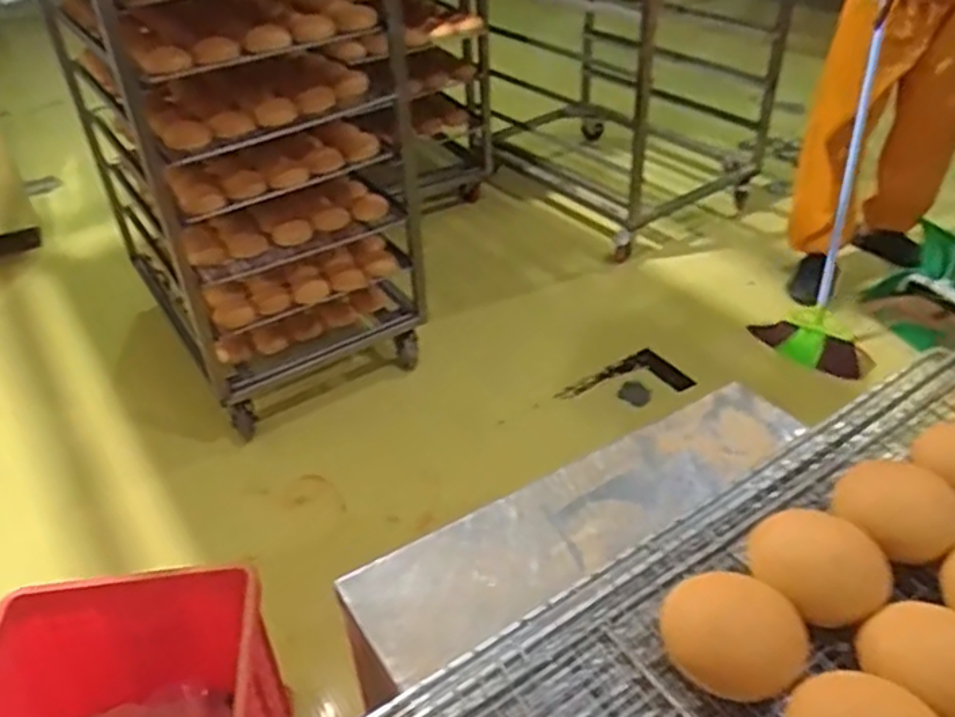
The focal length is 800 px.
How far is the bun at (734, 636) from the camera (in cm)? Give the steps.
Edges: (660, 636), (809, 636)
True span ≈ 11.2 cm
Span in the image = 809 − 660 = 149 px
Distance = focal length × true span / span in the image = 800 × 11.2 / 149 = 60.1 cm
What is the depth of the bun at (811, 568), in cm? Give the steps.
Edges: (768, 517), (876, 611)
True span ≈ 11.4 cm
Span in the image = √((876 − 768)² + (611 − 517)²) = 143 px
Distance = focal length × true span / span in the image = 800 × 11.4 / 143 = 63.8 cm
